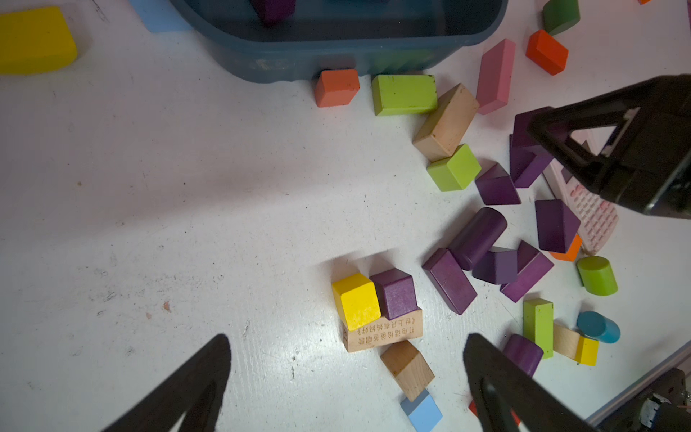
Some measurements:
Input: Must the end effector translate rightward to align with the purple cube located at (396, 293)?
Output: yes
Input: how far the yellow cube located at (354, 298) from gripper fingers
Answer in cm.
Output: Around 9.4 centimeters to the yellow cube located at (354, 298).
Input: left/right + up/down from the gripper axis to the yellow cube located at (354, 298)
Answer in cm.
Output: The alignment correction needed for the yellow cube located at (354, 298) in the gripper's own frame is 0.6 centimeters to the right and 5.3 centimeters down.
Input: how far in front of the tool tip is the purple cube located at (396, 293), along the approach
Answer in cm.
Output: Around 8.8 centimeters to go.
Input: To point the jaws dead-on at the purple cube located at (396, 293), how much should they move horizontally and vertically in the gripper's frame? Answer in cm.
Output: In gripper coordinates, pointing the fingers straight at the purple cube located at (396, 293) calls for a shift of 4.1 centimeters to the right and 5.8 centimeters down.
